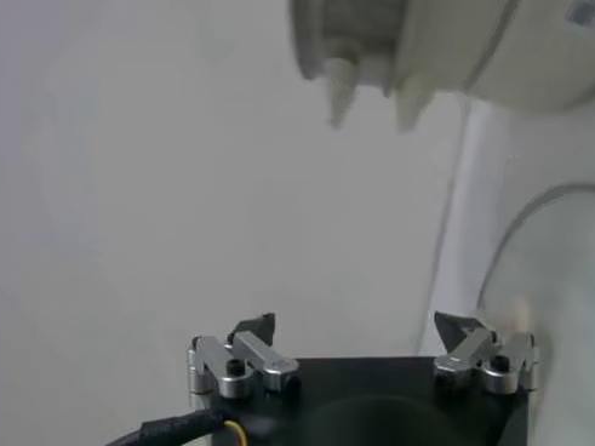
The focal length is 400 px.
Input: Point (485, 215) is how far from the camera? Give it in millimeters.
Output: 456 mm, roughly.
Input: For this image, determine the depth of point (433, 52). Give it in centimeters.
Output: About 25.6 cm from the camera.
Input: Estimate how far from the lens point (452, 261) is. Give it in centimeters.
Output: 56.1 cm, roughly.
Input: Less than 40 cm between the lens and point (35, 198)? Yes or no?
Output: no
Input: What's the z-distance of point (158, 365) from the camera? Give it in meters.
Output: Roughly 0.739 m.
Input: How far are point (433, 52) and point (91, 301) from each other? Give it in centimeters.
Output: Looks like 71.2 cm.
